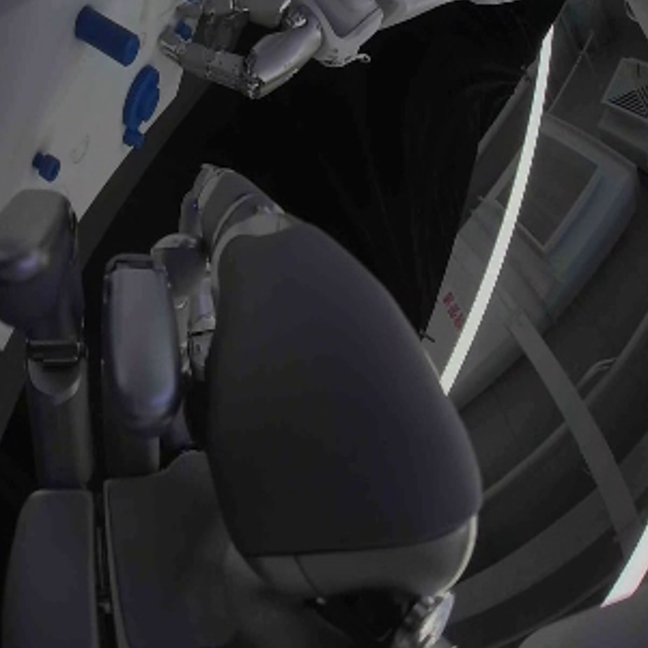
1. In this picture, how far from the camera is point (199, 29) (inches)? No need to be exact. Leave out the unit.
12
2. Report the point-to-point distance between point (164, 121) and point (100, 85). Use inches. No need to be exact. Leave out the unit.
11
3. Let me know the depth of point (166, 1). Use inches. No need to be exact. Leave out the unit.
6
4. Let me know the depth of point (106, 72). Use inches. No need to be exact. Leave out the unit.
5
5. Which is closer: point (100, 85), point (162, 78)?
point (100, 85)
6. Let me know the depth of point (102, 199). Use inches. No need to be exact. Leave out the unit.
11
